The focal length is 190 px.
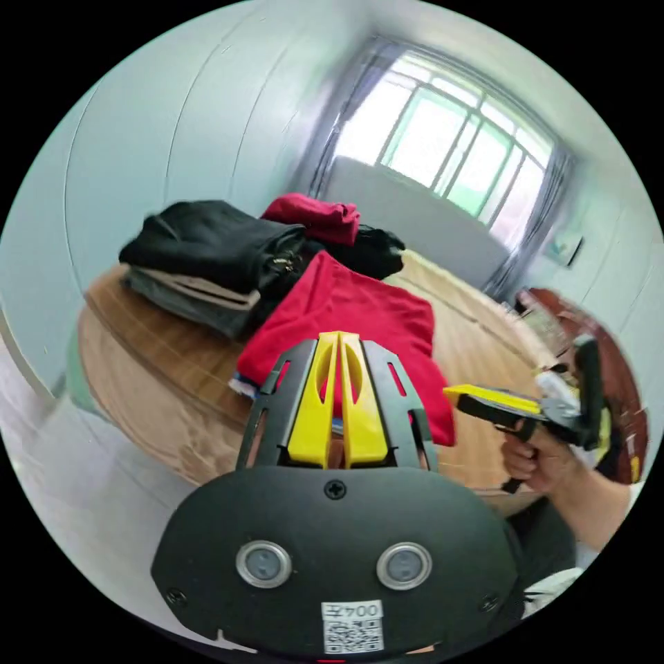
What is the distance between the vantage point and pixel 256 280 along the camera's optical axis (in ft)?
0.863

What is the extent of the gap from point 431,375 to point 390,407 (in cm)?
29.9

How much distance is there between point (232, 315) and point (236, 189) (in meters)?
1.635

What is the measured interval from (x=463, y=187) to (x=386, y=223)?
113.7 centimetres

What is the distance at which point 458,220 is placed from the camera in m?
1.839

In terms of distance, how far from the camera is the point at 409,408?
0.075 metres

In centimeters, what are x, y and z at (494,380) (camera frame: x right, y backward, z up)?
(51.5, -49.2, -13.6)

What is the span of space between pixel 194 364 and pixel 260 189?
2.008 metres

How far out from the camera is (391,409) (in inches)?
2.97

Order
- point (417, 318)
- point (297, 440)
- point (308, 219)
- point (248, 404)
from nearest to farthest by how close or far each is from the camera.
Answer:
point (297, 440), point (248, 404), point (417, 318), point (308, 219)

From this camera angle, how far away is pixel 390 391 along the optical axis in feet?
0.271

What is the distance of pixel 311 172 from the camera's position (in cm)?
188.6

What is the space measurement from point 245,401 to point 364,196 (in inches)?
99.66

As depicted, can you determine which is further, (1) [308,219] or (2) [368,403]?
(1) [308,219]

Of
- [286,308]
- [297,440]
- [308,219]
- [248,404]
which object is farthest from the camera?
[308,219]

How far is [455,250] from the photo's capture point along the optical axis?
6.691 feet

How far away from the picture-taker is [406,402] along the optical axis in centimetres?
7.8

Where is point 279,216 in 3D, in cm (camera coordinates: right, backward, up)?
(-19.3, -59.3, 42.4)

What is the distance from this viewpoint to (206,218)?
32.3 cm

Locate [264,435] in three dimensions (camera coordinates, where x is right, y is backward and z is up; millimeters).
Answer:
(-26, -65, -36)

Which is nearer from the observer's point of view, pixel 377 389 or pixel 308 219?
pixel 377 389

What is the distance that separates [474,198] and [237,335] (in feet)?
9.503

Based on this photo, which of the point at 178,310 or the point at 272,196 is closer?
the point at 178,310
